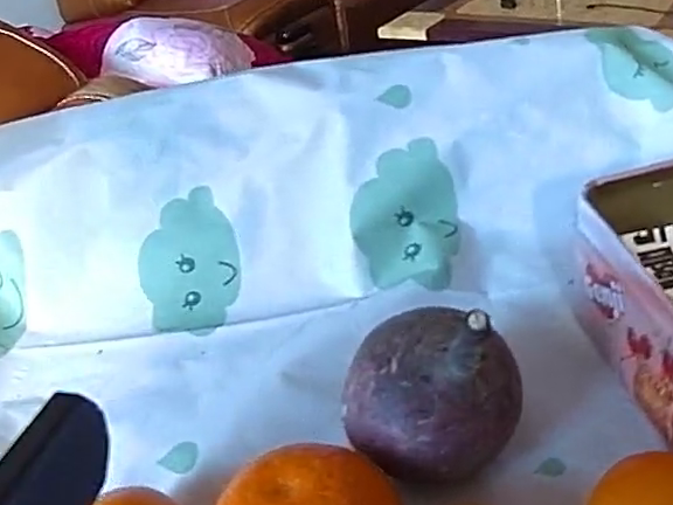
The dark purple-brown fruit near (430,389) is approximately 47 mm in width.
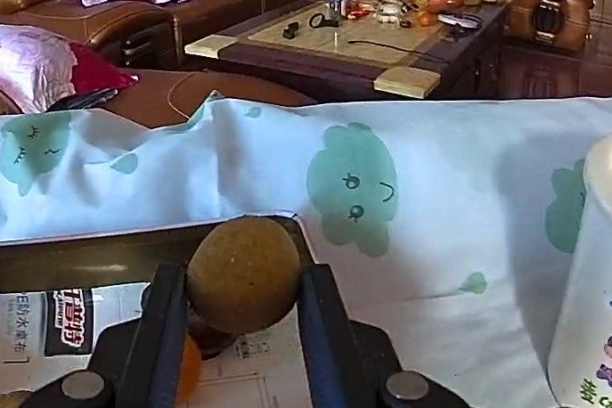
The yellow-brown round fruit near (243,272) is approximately 24 mm in width.
